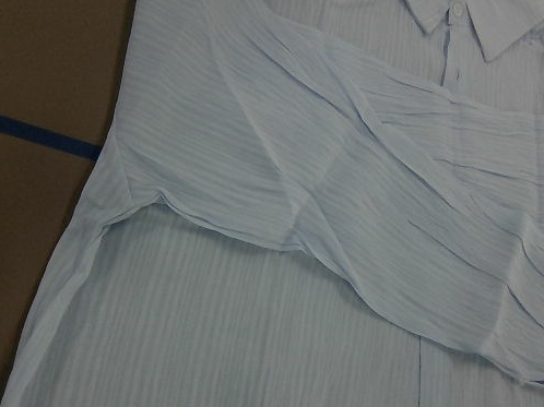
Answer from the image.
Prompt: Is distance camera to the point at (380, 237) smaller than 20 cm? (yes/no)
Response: No.

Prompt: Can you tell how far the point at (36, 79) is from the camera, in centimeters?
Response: Its depth is about 31.0 cm.

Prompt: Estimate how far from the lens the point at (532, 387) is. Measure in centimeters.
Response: Looks like 38.3 cm.

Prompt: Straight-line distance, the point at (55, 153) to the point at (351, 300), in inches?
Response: Approximately 8.3 in.

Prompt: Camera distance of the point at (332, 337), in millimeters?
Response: It's about 334 mm away.

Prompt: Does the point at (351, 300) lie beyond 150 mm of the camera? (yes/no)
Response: Yes.

